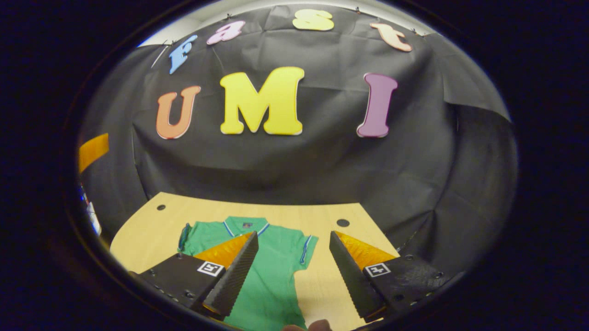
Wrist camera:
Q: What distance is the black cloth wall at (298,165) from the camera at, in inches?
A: 24.0in
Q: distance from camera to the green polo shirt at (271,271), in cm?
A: 30.2cm
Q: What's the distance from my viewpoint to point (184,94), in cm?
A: 47.0cm
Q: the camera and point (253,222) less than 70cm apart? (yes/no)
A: Yes
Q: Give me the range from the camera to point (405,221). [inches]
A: 20.6in
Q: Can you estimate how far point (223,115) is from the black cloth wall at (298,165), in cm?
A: 40.3cm
